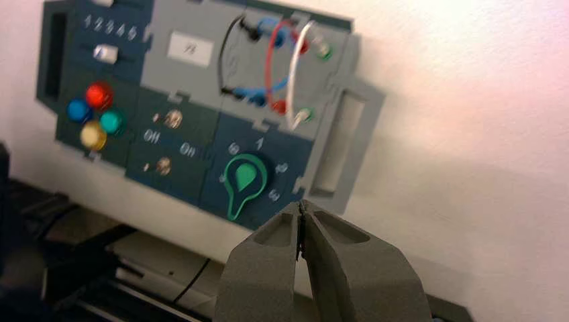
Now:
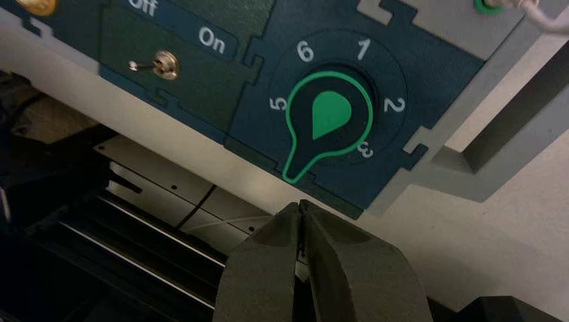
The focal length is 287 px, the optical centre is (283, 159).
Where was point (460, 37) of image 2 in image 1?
[299, 132]
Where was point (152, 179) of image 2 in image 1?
[152, 268]
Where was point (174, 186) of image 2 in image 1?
[171, 273]
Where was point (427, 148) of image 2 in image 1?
[304, 188]
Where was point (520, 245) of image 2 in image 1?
[420, 260]
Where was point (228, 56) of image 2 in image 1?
[196, 156]
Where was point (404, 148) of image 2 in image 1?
[293, 190]
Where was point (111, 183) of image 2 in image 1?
[119, 270]
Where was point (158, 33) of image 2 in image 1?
[160, 149]
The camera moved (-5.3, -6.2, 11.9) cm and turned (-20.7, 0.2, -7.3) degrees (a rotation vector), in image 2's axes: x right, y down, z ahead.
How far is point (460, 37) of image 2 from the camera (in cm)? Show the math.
Same point in image 1: (299, 132)
Lens distortion: small
Corrected for the turn = (299, 132) rotated by (20.7, -0.2, 7.3) degrees = (310, 21)
Parallax in x = 310 − 460 = -150 px
Pixels from centre = 310 − 283 = 27 px
Depth = (focal length × move right − pixels from centre × move ahead) / parallax = (287 × (-5.3) − 27 × 11.9) / (-150) = (-1521.1 − 321.3) / (-150) = -1842.4 / (-150) = 12.3 cm
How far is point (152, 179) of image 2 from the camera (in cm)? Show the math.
Same point in image 1: (152, 268)
Lens distortion: small
Corrected for the turn = (152, 268) rotated by (20.7, -0.2, 7.3) degrees = (152, 144)
Parallax in y = 144 − 179 = -35 px
Pixels from centre = 144 − 159 = -15 px
Depth = (focal length × move down − pixels from centre × move ahead) / parallax = (287 × (-6.2) − (-15) × 11.9) / (-35) = (-1779.4 − (-178.5)) / (-35) = -1600.9 / (-35) = 45.7 cm
